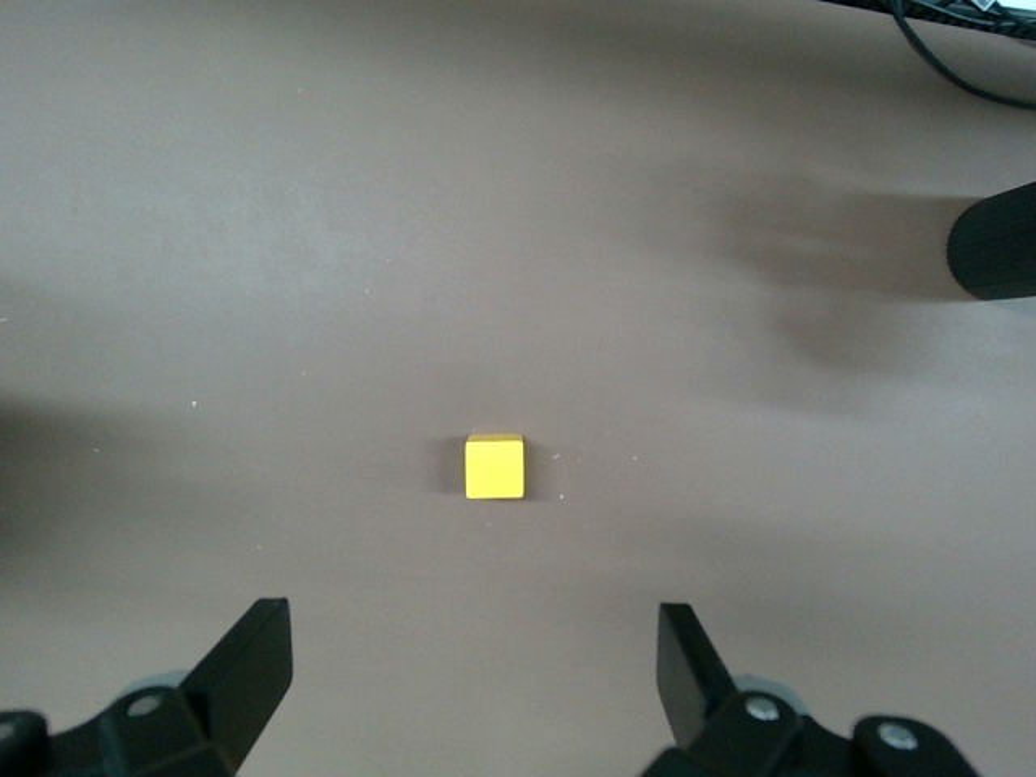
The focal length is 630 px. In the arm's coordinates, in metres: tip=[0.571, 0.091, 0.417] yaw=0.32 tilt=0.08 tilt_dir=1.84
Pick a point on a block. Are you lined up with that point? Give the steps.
Block: pixel (494, 467)
Going straight down, the gripper lands at: (503, 445)
Gap right in the image ~ -0.008 m
Gap up in the image ~ -0.018 m
Image right, in the arm's axes = (cos(yaw), sin(yaw)) = (cos(0.32), sin(0.32)) = (0.949, 0.315)
Image up, in the arm's axes = (-sin(yaw), cos(yaw)) = (-0.315, 0.949)
Move = gap right * image right + gap up * image up = -0.008 * (0.949, 0.315) + (-0.018) * (-0.315, 0.949) = (-0.002, -0.020) m
Goal = tip + move = (0.571, 0.091) + (-0.002, -0.020) = (0.569, 0.071) m
Distance to move = sqrt((-0.002)**2 + (-0.020)**2) = 0.02010 m
Lined up (within 0.02 m)? 0.02010 >= 0.02, so no
